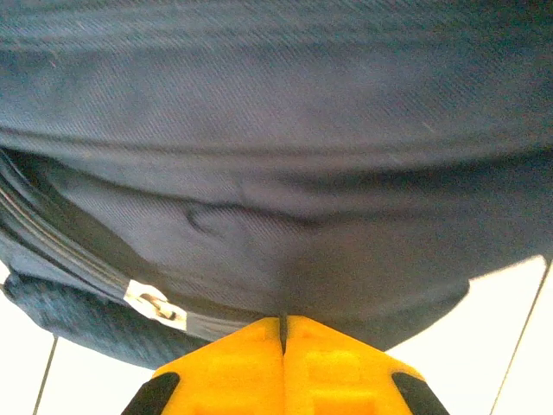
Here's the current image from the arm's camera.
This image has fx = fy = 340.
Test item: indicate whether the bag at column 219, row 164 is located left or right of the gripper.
Left.
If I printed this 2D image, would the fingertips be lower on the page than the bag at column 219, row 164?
Yes.
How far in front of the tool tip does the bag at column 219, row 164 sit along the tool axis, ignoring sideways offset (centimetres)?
Roughly 1.6cm.
